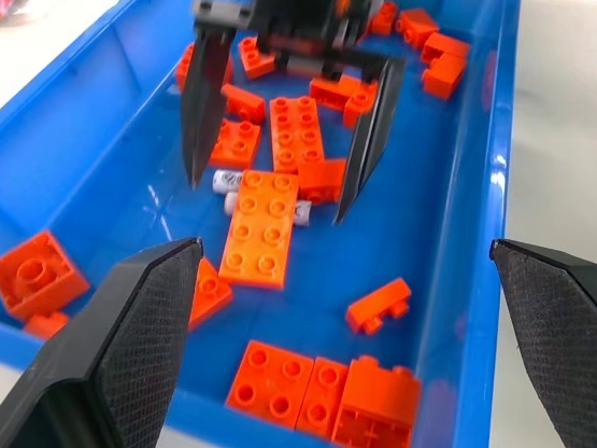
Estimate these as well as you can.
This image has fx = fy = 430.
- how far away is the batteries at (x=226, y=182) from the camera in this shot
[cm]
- 23.3 centimeters
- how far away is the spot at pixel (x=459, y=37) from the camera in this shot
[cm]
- 32.8 centimeters
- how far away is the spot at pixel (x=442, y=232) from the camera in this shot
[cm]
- 22.3 centimeters
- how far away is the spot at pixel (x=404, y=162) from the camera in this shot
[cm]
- 25.5 centimeters
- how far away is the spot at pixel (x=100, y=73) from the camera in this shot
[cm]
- 24.1 centimeters
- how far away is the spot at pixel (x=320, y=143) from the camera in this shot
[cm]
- 25.3 centimeters
